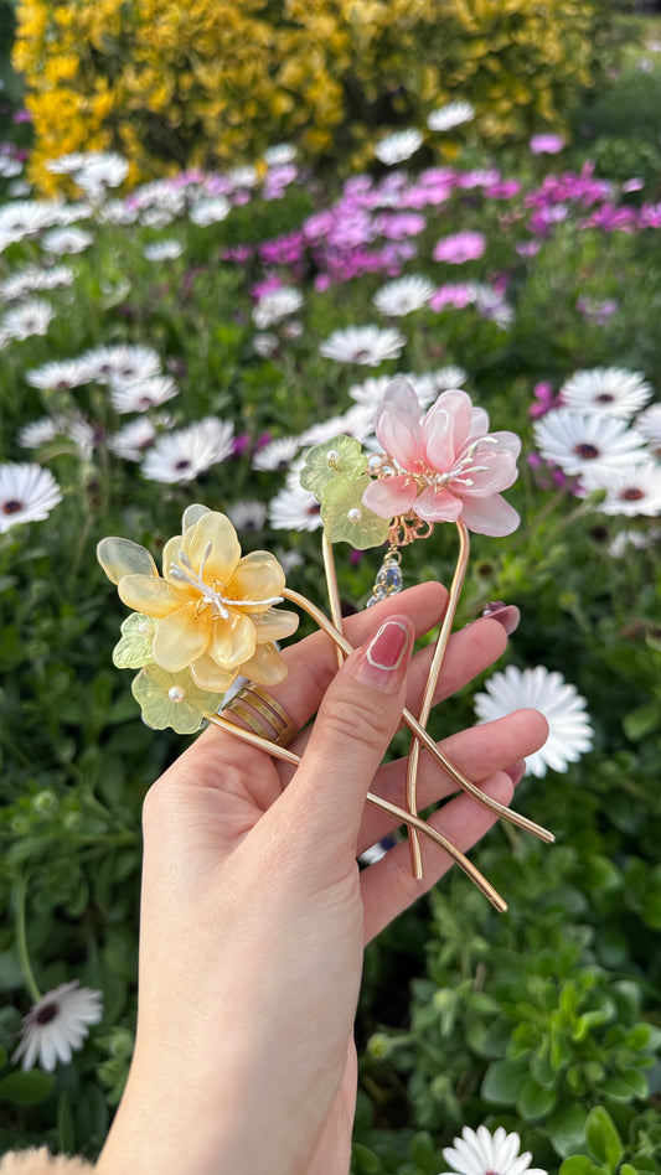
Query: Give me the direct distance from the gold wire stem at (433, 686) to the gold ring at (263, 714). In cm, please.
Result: about 5.3 cm
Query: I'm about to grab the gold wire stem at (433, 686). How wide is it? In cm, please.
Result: about 0.3 cm
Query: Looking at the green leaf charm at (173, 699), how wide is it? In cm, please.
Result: about 2.2 cm
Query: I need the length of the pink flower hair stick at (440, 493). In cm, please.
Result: about 13.5 cm
